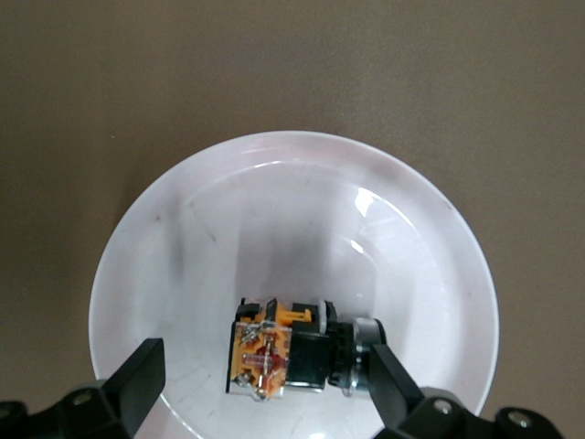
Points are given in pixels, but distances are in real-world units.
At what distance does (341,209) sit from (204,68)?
93mm

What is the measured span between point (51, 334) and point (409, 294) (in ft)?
0.606

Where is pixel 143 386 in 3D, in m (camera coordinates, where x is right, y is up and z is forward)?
(-0.056, -0.061, 0.129)

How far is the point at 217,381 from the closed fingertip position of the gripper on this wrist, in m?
0.039

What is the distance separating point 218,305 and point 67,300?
0.262ft

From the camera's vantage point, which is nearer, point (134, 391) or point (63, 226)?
point (134, 391)

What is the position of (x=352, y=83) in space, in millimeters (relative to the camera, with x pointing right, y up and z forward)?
(27, 65, 166)

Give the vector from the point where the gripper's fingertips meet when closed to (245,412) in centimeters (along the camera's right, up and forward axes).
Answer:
(-1.5, -3.9, 1.7)

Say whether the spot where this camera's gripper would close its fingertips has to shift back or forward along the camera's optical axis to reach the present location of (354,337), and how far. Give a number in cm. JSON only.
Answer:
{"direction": "back", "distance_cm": 2.1}

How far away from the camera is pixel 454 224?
0.156 meters

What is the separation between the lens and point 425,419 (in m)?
0.097

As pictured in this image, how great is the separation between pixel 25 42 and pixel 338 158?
159 mm

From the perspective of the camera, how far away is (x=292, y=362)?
141mm

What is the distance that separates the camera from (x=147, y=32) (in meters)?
0.165

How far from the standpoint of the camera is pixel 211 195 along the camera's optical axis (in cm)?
16.6

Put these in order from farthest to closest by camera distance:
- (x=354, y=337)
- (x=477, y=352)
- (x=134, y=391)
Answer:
(x=477, y=352) > (x=354, y=337) > (x=134, y=391)

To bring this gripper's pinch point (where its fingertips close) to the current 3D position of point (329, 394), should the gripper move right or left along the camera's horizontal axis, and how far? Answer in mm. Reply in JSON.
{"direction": "right", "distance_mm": 28}

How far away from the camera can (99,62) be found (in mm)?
167

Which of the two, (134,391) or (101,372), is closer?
(134,391)

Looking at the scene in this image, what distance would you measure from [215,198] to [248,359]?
7.4 cm

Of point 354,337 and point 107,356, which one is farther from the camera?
point 107,356

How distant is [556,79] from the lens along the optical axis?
16.4 centimetres

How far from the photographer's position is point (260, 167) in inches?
6.45

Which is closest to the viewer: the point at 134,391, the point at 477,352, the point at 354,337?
the point at 134,391

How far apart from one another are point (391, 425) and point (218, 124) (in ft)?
0.469

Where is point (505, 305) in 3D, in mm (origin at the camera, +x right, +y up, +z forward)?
(106, -43, 176)

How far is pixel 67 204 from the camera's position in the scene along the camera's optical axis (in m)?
0.175
